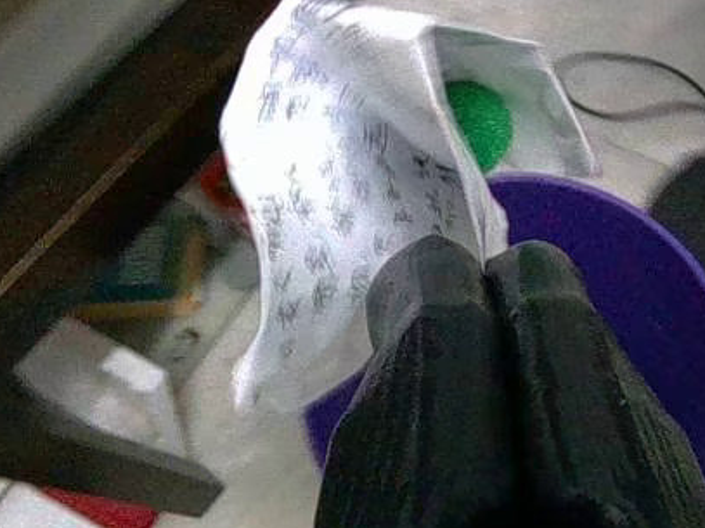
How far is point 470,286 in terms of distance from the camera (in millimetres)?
85

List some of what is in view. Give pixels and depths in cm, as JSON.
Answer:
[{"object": "crumpled white paper", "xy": [352, 161], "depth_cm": 13.1}]

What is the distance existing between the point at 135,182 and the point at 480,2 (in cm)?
68.6

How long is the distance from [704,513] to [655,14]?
37.62 inches

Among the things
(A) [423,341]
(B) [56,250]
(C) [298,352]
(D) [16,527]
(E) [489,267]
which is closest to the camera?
(A) [423,341]

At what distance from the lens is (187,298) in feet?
2.708

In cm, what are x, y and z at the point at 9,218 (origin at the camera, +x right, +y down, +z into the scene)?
(-17.8, -2.4, 38.6)

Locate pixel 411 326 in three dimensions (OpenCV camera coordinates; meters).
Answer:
(0.006, 0.007, 0.074)

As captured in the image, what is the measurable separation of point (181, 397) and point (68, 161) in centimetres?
46.1

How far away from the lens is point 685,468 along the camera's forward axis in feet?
0.204

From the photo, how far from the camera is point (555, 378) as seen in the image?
0.216 ft

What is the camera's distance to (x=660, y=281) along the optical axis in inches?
18.77

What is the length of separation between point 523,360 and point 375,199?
6.6cm

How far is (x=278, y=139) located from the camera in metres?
0.132

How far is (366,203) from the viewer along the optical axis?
0.430 feet

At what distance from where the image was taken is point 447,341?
0.070 meters

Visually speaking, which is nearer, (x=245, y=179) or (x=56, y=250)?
(x=245, y=179)
